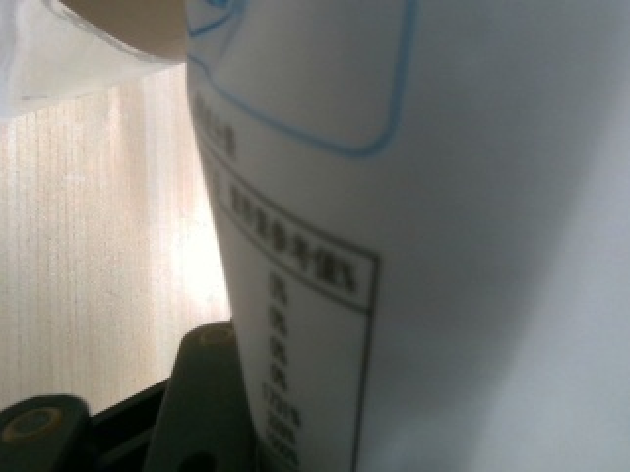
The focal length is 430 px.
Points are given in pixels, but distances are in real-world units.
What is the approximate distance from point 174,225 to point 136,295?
0.117 ft

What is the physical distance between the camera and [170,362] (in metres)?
0.170

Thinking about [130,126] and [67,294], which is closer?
[67,294]

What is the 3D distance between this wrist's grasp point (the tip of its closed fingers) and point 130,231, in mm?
100

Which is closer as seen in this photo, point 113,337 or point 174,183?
point 113,337

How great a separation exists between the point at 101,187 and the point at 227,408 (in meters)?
0.114

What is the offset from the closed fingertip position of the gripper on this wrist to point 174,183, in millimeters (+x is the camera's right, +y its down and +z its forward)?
(-78, -29, 77)

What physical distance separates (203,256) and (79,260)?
0.062m

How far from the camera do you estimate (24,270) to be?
0.414 ft

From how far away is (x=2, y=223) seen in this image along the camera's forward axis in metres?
0.123

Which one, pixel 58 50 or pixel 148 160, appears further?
pixel 148 160

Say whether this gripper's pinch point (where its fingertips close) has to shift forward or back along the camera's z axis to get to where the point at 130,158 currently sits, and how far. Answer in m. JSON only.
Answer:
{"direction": "forward", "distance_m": 0.057}

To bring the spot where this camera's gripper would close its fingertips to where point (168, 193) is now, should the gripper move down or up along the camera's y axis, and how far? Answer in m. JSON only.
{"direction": "up", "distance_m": 0.024}

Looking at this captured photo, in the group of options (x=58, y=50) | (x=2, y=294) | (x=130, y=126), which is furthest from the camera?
(x=130, y=126)

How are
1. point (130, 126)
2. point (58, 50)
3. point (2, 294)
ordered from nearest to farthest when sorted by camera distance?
point (2, 294) → point (58, 50) → point (130, 126)

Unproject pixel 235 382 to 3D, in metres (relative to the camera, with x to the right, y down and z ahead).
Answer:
(-0.013, 0.024, 0.072)

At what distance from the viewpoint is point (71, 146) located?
14.5 cm

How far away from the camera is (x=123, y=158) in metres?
0.164

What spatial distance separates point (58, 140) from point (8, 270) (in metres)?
0.044

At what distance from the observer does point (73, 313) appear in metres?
0.138

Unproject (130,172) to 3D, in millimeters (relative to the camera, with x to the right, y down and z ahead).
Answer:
(-69, -24, 167)

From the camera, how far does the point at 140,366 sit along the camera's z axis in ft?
0.516

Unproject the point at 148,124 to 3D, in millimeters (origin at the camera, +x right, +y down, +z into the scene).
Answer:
(-67, -45, 179)

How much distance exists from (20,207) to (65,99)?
0.041 meters

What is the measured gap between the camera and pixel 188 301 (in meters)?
0.184

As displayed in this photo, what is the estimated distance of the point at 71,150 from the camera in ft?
0.476

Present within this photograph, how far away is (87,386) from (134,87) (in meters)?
0.112
